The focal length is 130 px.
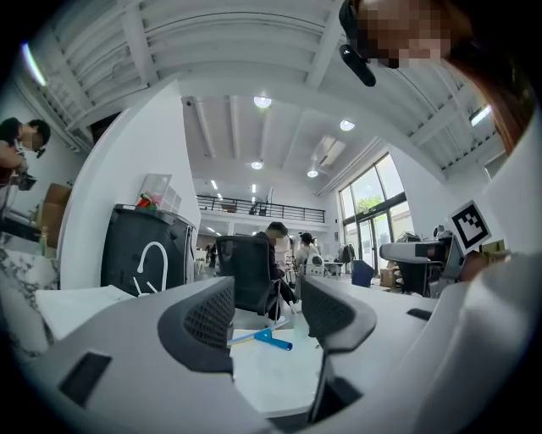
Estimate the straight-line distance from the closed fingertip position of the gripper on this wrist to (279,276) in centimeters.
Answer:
112.6

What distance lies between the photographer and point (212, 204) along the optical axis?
6.33 metres

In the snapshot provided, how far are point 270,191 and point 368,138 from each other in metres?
5.34

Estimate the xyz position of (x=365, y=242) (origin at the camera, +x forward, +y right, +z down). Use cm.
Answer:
(476.4, 414.5, 119.1)

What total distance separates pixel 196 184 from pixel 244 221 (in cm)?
337.7

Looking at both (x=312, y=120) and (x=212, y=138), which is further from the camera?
(x=212, y=138)

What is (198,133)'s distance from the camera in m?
4.87

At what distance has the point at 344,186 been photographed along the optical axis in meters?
6.29

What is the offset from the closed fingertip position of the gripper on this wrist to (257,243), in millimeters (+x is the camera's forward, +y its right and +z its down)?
(836, -105, 159)

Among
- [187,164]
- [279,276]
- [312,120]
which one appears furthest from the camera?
[312,120]

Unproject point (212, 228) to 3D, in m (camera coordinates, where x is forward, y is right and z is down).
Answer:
(6.092, -2.891, 0.651)

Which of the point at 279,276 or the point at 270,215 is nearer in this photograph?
the point at 279,276

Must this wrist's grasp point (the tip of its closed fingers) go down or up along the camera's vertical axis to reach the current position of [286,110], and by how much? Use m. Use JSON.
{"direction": "up", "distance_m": 4.078}

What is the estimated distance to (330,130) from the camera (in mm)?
4534

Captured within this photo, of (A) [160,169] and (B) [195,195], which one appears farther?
(B) [195,195]

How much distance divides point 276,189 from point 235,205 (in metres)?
2.45

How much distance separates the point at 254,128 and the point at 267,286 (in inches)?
236.12

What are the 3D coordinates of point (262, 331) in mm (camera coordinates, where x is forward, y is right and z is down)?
(444, -34, 501)

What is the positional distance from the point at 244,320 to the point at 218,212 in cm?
555.8

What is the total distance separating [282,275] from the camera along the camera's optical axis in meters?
1.19

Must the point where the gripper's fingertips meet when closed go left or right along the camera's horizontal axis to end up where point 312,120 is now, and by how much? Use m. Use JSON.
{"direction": "right", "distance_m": 1.709}

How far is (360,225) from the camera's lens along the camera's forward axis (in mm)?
5196

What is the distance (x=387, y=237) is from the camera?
12.249ft

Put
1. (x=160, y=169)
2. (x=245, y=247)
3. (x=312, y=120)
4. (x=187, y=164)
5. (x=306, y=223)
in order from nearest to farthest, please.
(x=245, y=247) < (x=160, y=169) < (x=187, y=164) < (x=312, y=120) < (x=306, y=223)

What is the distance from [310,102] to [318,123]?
4.38 meters

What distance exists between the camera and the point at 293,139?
5255mm

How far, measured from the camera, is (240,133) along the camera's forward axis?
522.2cm
